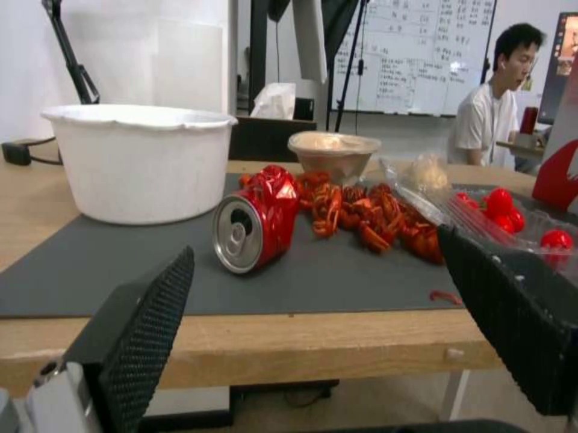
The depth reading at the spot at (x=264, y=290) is 25 centimetres.
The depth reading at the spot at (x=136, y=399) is 8 centimetres.
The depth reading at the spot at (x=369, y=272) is 29 centimetres.
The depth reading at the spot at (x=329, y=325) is 22 centimetres.
